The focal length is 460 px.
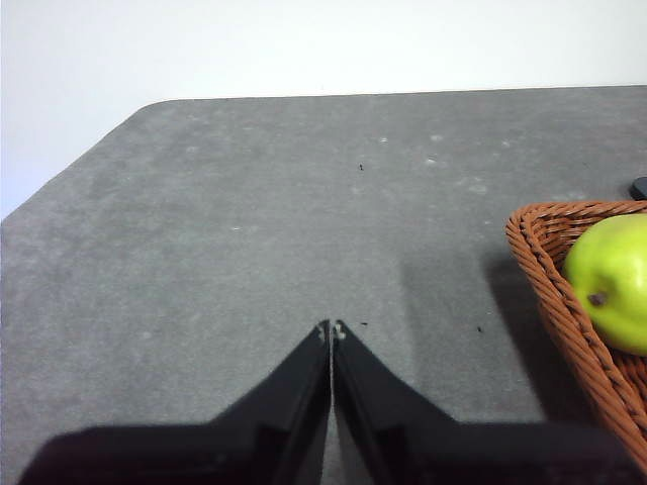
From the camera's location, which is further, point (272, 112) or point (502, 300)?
point (272, 112)

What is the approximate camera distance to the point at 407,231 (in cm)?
39.1

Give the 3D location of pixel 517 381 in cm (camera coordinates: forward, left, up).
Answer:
(25.8, -10.4, -7.8)

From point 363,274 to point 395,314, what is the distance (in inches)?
1.94

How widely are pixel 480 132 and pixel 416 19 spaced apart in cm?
21.9

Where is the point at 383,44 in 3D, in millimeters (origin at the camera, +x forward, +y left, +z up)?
(689, -79, 297)

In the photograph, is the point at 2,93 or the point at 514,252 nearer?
the point at 514,252

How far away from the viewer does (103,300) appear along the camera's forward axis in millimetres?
332

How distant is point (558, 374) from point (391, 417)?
22.1 centimetres

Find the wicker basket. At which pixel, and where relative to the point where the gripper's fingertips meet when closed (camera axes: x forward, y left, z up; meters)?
(551, 268), offset (0.104, -0.113, 0.014)

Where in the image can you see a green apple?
[611, 281]

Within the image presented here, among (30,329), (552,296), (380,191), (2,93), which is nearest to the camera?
(552,296)

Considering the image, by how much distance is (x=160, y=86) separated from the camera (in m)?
0.730

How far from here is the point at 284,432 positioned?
7.1 cm

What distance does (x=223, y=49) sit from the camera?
69.8 cm

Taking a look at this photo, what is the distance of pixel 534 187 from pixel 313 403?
1.366 feet

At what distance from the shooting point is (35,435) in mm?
241

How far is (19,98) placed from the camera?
743mm

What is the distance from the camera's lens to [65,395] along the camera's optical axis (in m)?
0.263
